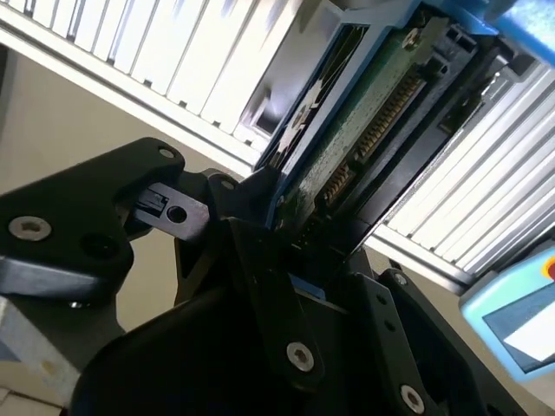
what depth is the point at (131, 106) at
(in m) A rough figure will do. roughly 0.38 m
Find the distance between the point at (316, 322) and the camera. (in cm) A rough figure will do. roughly 9 cm
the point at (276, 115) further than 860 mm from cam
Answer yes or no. no
